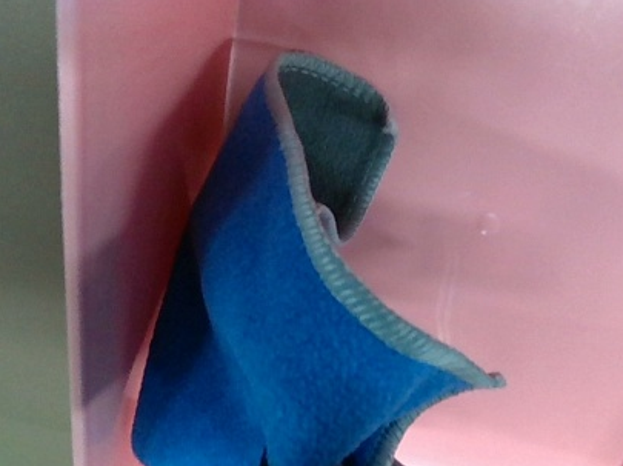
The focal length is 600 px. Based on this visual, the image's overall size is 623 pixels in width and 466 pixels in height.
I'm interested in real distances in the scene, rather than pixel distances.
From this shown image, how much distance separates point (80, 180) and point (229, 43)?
3.50 inches

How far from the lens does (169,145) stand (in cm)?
18.7

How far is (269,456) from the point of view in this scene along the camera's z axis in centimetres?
13.6

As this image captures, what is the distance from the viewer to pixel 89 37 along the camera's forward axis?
0.130 meters

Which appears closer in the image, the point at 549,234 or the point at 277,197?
the point at 277,197

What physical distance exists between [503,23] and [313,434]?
0.146 meters

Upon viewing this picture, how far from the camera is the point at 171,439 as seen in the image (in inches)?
7.03

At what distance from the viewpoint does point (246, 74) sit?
217mm

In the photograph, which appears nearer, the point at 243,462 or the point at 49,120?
the point at 243,462

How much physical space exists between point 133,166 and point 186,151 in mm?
36

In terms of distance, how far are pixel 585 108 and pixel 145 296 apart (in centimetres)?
16.6

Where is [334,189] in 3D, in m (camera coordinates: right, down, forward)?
(0.008, -0.015, 0.211)

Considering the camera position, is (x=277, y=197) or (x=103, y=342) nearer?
(x=277, y=197)

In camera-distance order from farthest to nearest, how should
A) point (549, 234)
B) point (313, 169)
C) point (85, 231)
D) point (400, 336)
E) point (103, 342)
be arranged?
point (549, 234)
point (313, 169)
point (103, 342)
point (85, 231)
point (400, 336)

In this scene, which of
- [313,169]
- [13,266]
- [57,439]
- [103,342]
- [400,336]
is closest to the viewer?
[400,336]

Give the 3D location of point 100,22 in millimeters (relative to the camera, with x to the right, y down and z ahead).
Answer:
(-46, -46, 132)

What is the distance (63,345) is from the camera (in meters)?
0.304

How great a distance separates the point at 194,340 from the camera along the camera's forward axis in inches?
6.98

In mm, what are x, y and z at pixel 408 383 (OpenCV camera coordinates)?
(22, 34, 132)

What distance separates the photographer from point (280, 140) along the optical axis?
159 mm

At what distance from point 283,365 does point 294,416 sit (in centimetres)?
1.2

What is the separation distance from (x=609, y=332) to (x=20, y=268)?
0.267 meters

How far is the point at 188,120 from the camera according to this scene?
19.6 centimetres
